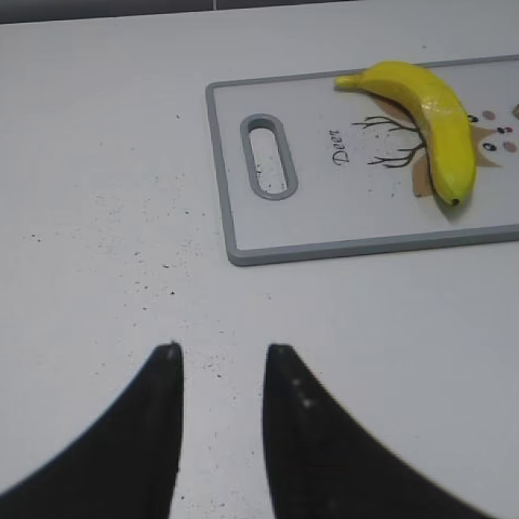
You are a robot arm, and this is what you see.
The range from the camera to the cutting board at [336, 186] is 0.44m.
The lateral correction needed for the cutting board is to the right.
